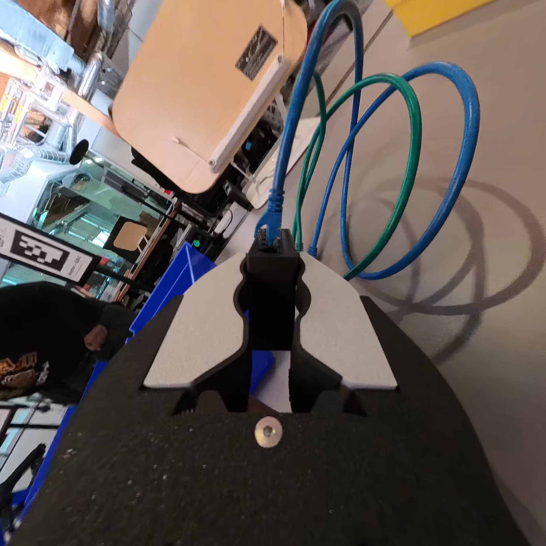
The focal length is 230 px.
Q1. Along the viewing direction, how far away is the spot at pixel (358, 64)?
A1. 7.3 inches

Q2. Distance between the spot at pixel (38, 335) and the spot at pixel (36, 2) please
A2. 202.7 inches

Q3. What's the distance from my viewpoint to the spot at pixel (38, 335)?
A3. 34.6 inches

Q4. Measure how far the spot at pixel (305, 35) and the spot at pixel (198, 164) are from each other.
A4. 10.5 inches

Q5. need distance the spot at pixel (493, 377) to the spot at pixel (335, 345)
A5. 4.7 inches

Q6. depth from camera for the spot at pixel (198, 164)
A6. 17.0 inches

